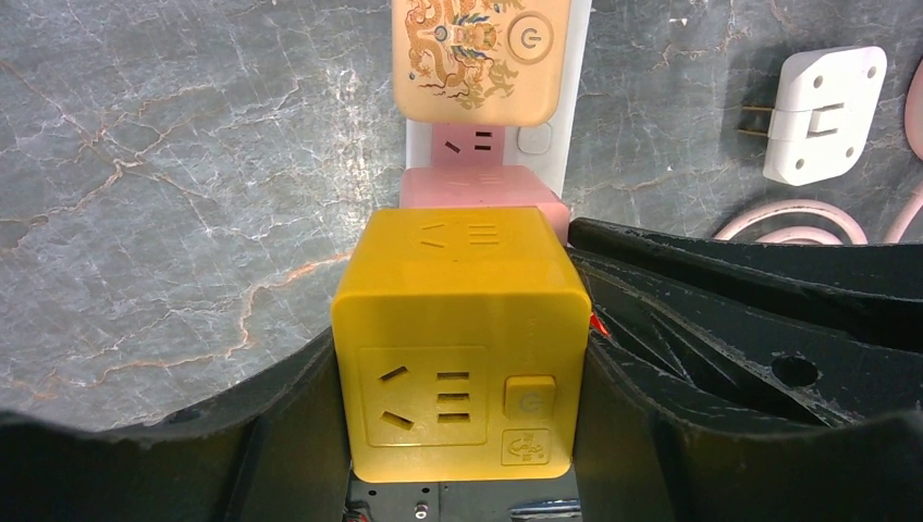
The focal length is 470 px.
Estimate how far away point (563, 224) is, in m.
0.165
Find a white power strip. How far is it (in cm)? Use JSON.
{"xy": [537, 147], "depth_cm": 22.3}
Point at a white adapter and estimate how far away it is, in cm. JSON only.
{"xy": [832, 81], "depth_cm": 22.4}
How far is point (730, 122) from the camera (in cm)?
25.6
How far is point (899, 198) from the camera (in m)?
0.283
